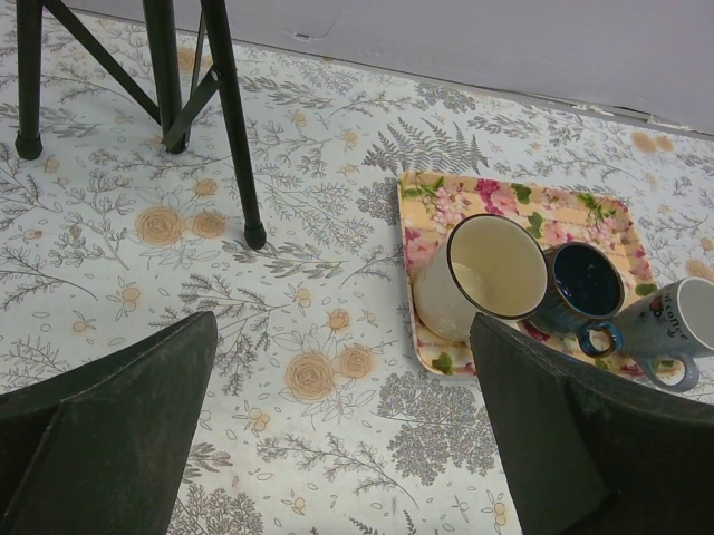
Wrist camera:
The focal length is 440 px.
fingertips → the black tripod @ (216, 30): 19.5cm
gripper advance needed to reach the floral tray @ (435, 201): 27.2cm
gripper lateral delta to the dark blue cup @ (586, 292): 23.2cm right
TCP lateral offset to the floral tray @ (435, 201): 9.2cm right
